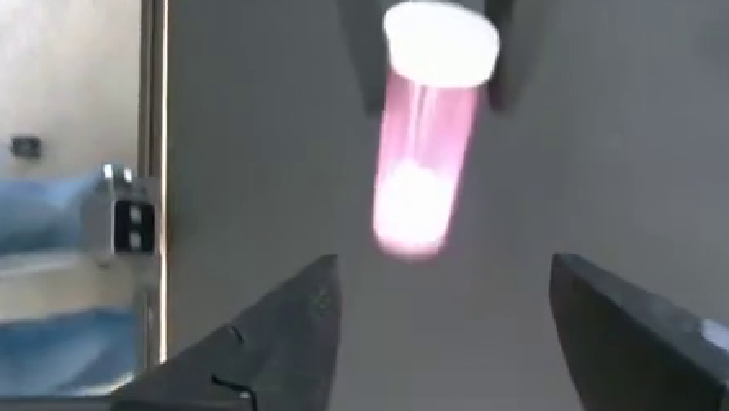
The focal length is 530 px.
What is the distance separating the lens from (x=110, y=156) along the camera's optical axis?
4.575 ft

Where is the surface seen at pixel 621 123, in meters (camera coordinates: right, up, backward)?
(0.175, 0.055, -0.347)

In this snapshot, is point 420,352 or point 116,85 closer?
point 420,352

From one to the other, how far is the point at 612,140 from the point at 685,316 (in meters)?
0.31

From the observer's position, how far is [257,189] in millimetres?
402

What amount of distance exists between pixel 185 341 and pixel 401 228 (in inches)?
12.22

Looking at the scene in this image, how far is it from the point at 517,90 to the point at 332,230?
27.4 cm

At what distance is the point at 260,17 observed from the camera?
0.42 metres

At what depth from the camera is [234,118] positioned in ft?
1.35

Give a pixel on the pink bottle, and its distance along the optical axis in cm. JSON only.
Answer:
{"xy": [425, 130], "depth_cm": 12.0}

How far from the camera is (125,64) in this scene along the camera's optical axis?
1414 millimetres

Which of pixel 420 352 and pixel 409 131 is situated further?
pixel 420 352

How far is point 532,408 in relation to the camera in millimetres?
340

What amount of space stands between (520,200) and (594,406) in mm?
281

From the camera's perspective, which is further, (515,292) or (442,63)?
(515,292)

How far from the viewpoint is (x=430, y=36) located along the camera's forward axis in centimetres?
11.6

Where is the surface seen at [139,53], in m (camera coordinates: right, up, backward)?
(-0.180, 0.123, -0.440)

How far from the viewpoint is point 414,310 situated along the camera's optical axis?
1.198 ft
